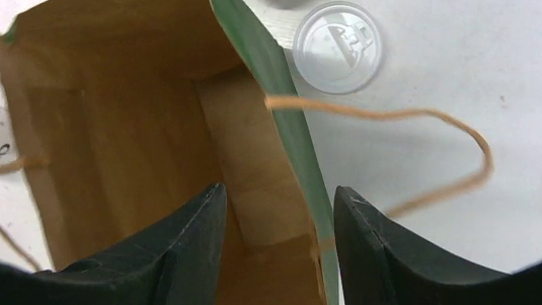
**Question:** Is the white lid more than 14 centimetres wide, edge to edge?
**Answer:** No

